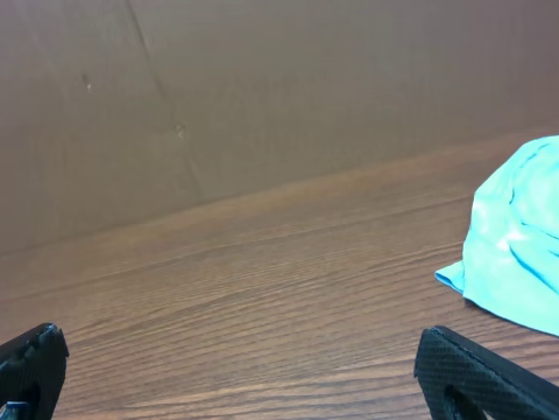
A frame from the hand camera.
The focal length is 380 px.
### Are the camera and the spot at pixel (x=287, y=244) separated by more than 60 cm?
Nope.

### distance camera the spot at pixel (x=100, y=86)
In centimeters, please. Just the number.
52.6

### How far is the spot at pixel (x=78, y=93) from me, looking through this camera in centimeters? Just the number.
52.6

